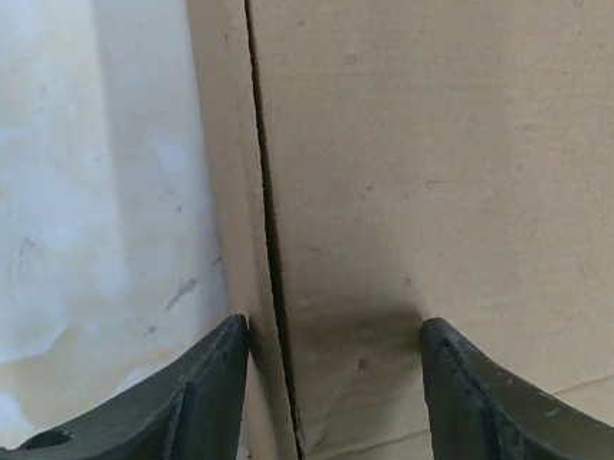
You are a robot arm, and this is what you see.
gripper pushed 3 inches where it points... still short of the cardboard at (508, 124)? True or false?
false

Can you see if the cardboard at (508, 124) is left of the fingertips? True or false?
false

